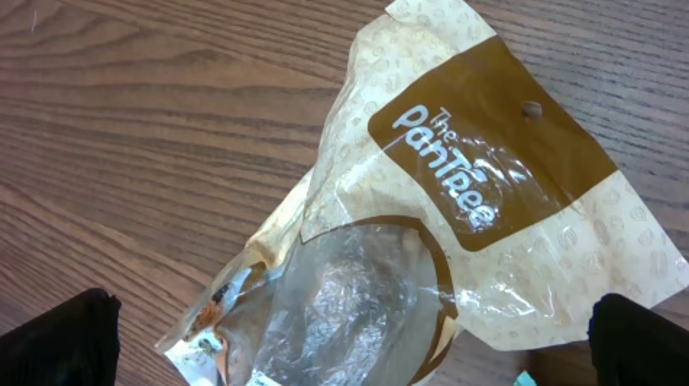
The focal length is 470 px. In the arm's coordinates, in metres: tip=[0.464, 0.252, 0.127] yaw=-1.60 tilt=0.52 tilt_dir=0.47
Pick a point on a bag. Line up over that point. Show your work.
Bag: at (458, 177)
Going straight down, the gripper lands at: (426, 242)
Error right in the image ≈ 0.011 m
Error up in the image ≈ 0.024 m
Image right, in the arm's axes = (cos(yaw), sin(yaw)) = (cos(-1.60), sin(-1.60)) = (-0.029, -1.000)
Image up, in the arm's axes = (-sin(yaw), cos(yaw)) = (1.000, -0.029)
Move = error right × image right + error up × image up = 0.011 × (-0.029, -1.000) + 0.024 × (1.000, -0.029) = (0.024, -0.012) m
Target = tip + move = (0.464, 0.252) + (0.024, -0.012) = (0.488, 0.240) m
Length of the move = √(0.024² + (-0.012)²) = 0.027 m
Lined up already (within 0.02 m)? 0.027 ≥ 0.02, so no
